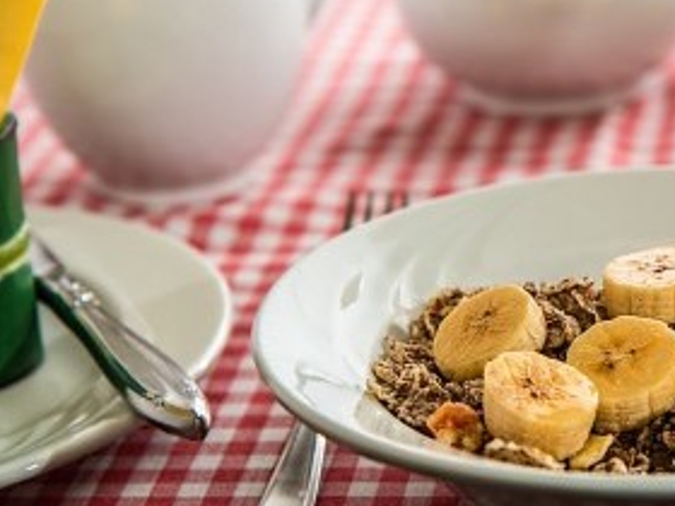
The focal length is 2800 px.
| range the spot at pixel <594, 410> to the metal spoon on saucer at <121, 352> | 6.6 in |
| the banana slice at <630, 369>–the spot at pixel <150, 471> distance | 6.2 in |
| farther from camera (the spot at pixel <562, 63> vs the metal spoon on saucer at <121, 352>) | The spot at pixel <562, 63> |
